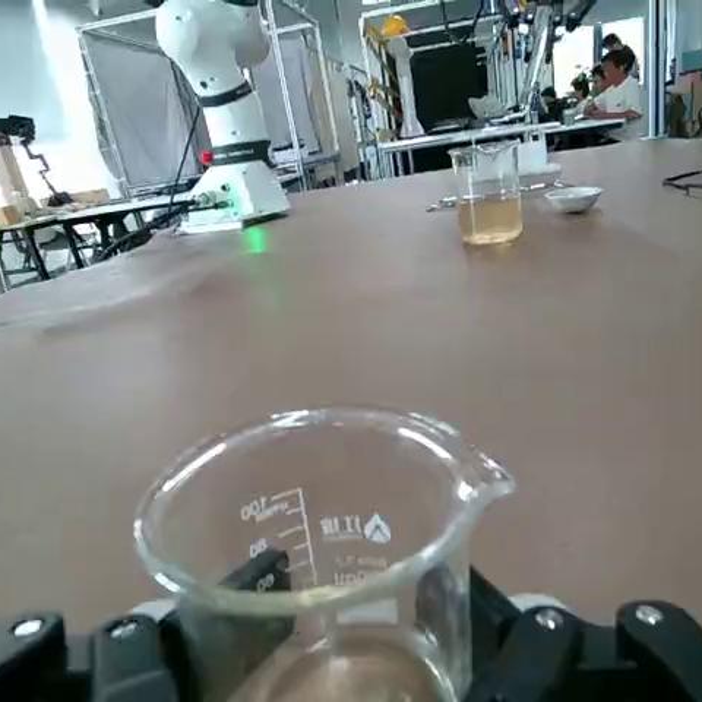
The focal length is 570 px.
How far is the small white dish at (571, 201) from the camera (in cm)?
67.3
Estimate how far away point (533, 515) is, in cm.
19.5
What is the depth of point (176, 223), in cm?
115.8
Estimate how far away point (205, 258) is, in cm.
81.9
